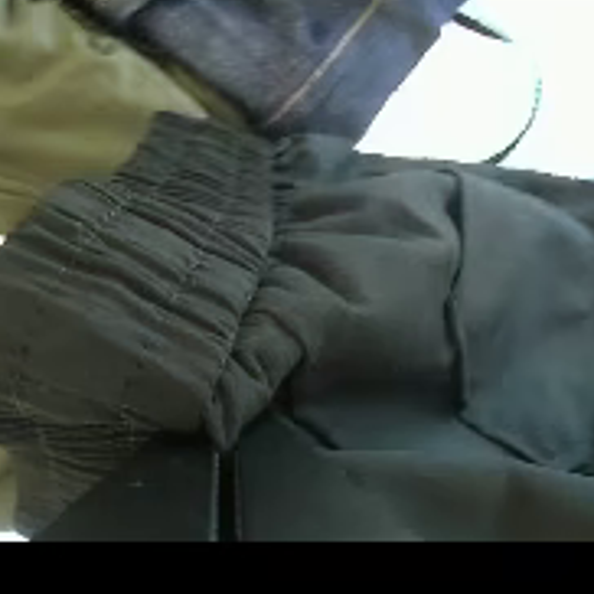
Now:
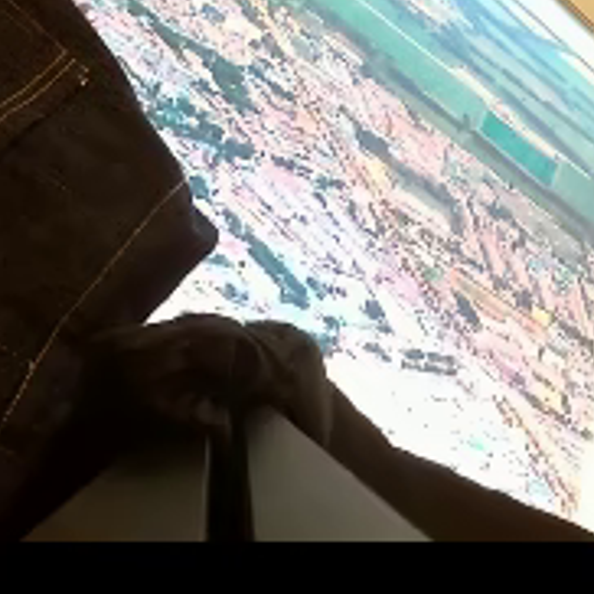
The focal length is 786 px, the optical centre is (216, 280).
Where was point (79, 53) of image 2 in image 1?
out of view
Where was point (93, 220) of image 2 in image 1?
out of view
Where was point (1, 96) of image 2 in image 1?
out of view
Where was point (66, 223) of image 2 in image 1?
out of view
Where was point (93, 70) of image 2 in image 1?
out of view
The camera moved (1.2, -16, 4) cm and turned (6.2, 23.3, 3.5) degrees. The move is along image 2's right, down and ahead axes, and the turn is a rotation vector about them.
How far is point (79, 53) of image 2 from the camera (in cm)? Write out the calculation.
In image 1: out of view, so can't triangulate
Estimated depth ≈ 42.3 cm
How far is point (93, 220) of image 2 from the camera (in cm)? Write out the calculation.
In image 1: out of view, so can't triangulate
Estimated depth ≈ 39.2 cm
